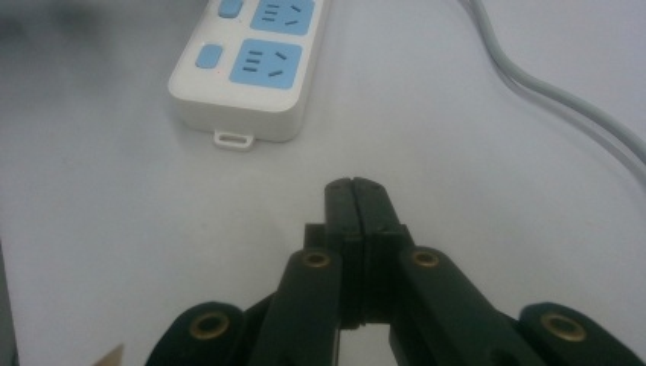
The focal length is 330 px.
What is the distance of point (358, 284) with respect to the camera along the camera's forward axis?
8.0cm

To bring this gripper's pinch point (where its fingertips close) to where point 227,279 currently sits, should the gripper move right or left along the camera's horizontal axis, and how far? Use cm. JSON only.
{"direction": "left", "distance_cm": 5.4}

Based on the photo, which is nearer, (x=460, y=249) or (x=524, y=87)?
(x=460, y=249)

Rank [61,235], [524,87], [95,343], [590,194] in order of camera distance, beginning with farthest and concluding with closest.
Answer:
1. [524,87]
2. [590,194]
3. [61,235]
4. [95,343]

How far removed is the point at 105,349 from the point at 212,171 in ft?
0.31

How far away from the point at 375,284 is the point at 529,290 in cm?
12.2

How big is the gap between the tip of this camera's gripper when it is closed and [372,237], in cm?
3.3

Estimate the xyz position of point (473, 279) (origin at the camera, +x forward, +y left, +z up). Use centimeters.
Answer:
(16.1, -7.3, -4.7)

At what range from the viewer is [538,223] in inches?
6.91

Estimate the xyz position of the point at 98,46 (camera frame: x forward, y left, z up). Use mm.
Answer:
(221, 151, 92)

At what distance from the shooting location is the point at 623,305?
0.16 metres

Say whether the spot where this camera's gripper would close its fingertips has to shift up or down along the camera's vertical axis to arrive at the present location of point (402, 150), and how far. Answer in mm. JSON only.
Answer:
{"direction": "up", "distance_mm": 26}

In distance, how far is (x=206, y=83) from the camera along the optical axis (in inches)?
6.82

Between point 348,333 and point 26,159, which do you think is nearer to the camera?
point 348,333

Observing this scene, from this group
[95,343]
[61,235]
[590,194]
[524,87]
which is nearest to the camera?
[95,343]

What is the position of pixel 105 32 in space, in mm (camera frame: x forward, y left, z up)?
(227, 150, 104)

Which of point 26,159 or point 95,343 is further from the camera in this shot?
point 26,159

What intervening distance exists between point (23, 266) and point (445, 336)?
19.2 cm

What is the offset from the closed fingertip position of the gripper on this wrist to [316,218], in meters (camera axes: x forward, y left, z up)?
(0.059, 0.012, -0.012)

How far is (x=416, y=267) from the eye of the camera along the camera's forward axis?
69 millimetres

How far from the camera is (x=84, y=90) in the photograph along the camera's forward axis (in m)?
0.20

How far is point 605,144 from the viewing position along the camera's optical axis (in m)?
0.20

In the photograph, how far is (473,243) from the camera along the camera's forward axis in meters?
0.17

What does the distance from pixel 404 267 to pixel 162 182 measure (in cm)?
15.1

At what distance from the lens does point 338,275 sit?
6.8 cm

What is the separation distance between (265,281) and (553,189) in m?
0.17

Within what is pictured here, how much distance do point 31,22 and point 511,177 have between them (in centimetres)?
33.1
